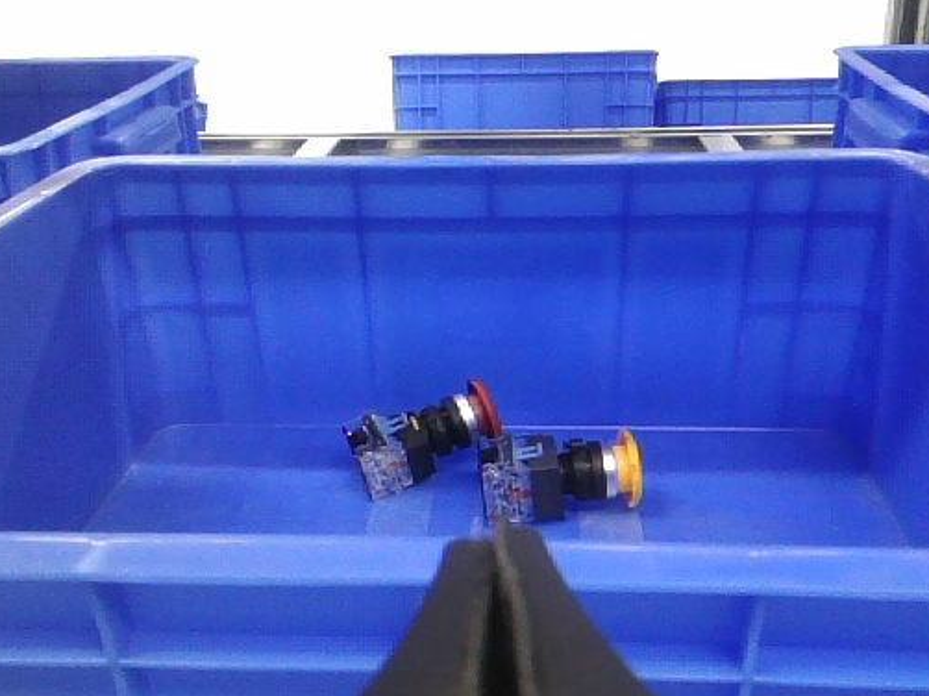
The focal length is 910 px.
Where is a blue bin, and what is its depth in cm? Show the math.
Pixel: (506, 91)
Endpoints: (395, 93), (654, 88)
Size in the image = √((654 − 395)² + (93 − 88)²) = 259 px
Actual size ≈ 41.9 cm
Distance from the camera = focal length × actual size / size in the image = 910 × 41.9 / 259 = 147.2 cm
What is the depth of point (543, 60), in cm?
146.3
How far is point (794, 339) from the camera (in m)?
0.50
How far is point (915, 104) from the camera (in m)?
0.57
